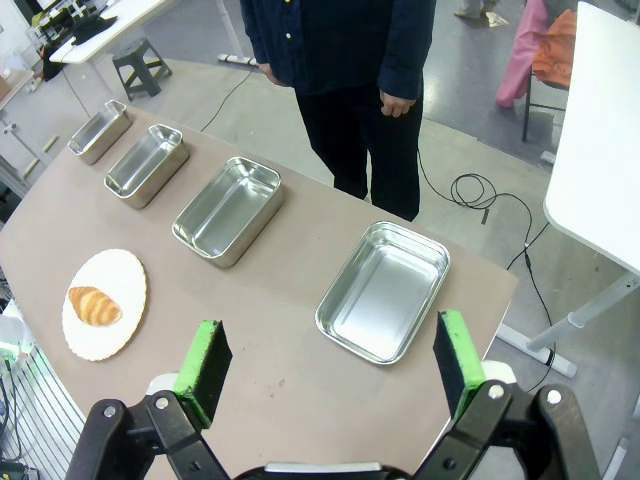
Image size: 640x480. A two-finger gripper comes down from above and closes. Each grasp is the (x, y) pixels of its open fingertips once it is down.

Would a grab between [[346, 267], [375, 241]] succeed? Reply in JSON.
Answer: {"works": false, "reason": "too_narrow"}

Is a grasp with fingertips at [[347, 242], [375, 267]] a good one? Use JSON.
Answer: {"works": true}

